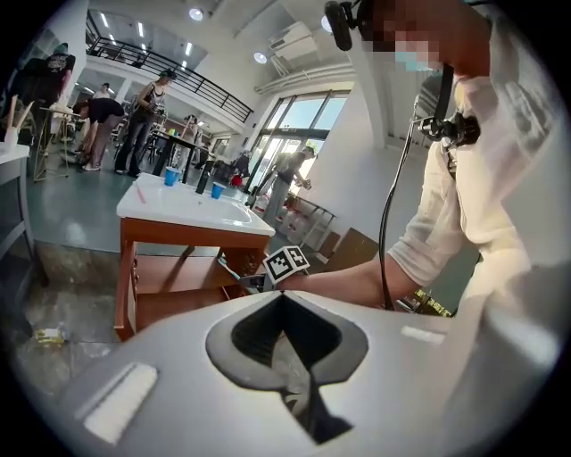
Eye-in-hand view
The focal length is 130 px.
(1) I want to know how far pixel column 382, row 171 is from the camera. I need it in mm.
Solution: 1978 millimeters
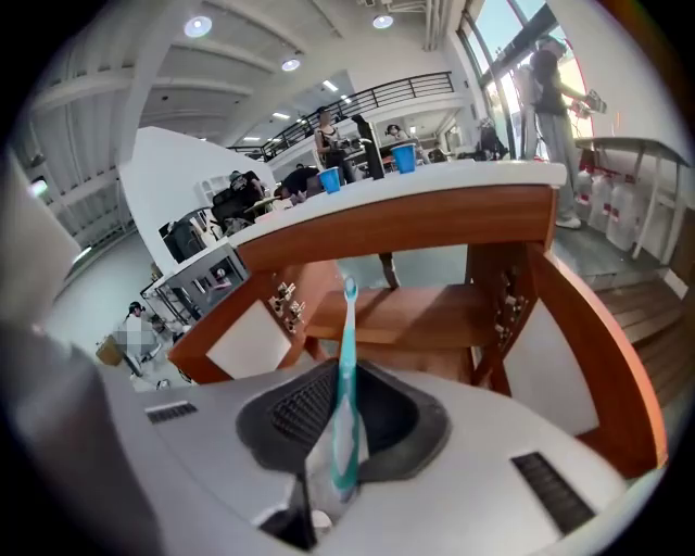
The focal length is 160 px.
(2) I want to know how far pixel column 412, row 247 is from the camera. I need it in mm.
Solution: 202 millimeters
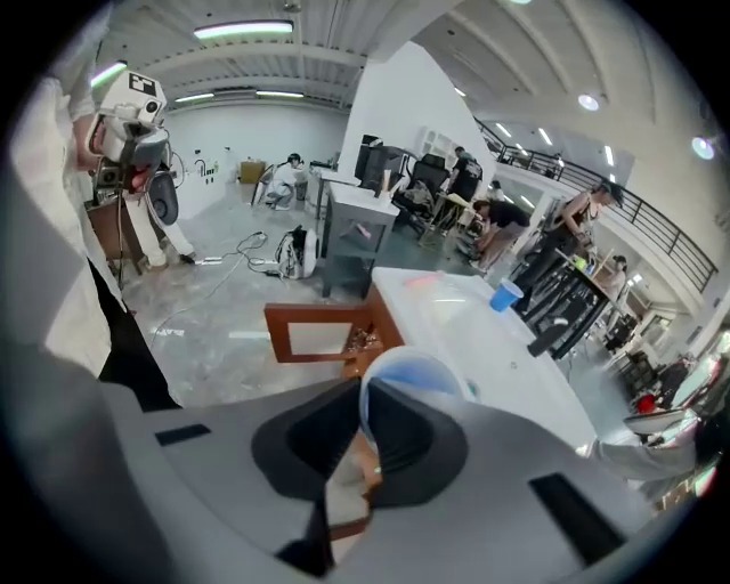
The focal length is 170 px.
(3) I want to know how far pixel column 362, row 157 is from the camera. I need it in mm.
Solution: 2256 millimeters
